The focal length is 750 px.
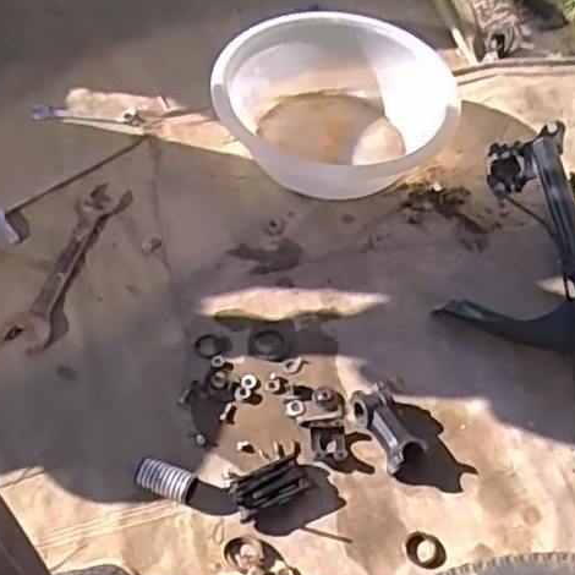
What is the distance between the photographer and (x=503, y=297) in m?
0.96

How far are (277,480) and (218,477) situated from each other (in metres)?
0.07

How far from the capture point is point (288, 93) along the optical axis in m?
1.14

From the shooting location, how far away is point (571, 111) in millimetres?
1167

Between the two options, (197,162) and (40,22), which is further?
(40,22)

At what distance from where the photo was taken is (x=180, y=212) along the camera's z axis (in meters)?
1.01

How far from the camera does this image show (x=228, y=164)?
3.454ft

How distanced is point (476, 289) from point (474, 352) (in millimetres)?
106

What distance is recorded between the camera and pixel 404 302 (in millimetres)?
965

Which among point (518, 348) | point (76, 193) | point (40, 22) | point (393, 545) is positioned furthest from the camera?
point (40, 22)

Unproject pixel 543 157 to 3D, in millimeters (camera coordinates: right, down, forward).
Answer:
(320, -162, 937)

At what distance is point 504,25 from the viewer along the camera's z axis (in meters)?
1.27

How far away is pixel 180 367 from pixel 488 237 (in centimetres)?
45.2

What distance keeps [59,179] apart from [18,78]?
0.22m

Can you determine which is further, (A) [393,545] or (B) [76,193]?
(B) [76,193]

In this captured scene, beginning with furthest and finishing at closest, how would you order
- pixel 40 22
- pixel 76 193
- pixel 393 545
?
1. pixel 40 22
2. pixel 76 193
3. pixel 393 545

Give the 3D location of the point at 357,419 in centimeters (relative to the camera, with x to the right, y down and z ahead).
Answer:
(8.0, 14.9, 84.5)

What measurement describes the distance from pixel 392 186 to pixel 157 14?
0.50 m

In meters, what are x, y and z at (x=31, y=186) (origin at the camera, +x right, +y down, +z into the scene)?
(-0.343, -0.135, 1.020)

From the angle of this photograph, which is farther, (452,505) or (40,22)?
(40,22)

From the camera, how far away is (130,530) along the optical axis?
77.1cm

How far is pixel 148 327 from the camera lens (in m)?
0.92

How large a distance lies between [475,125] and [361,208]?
242mm
